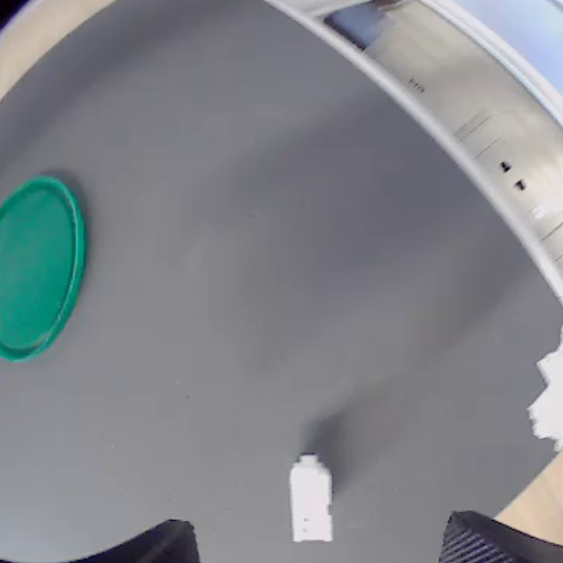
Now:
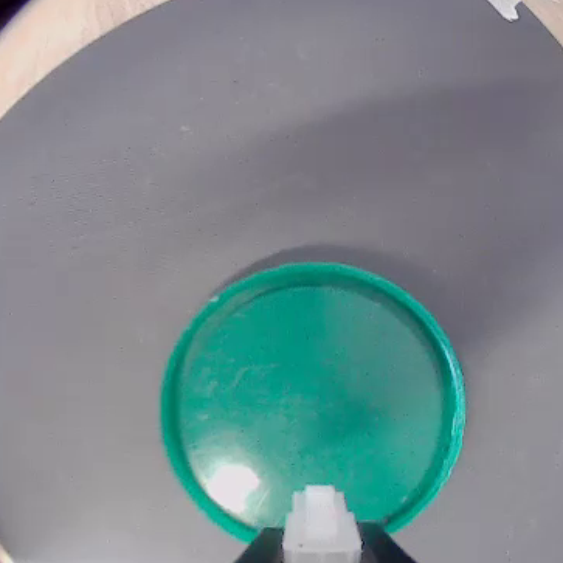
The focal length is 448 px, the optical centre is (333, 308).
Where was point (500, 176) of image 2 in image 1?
[123, 90]
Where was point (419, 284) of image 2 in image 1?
[66, 171]
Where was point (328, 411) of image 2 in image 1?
[24, 256]
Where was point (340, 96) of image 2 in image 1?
[52, 103]
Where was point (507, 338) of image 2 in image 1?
[116, 177]
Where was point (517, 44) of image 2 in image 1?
[177, 4]
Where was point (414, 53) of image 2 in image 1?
[95, 57]
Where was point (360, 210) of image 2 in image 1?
[47, 151]
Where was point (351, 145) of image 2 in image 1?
[50, 123]
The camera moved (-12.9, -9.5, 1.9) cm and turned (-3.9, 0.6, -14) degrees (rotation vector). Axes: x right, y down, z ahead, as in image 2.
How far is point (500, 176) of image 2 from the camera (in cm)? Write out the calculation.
Same point in image 1: (123, 90)
Lens distortion: too large to triangulate
Estimated depth ≈ 13.0 cm
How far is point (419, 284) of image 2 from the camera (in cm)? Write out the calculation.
Same point in image 1: (66, 171)
Lens distortion: too large to triangulate
Estimated depth ≈ 12.5 cm
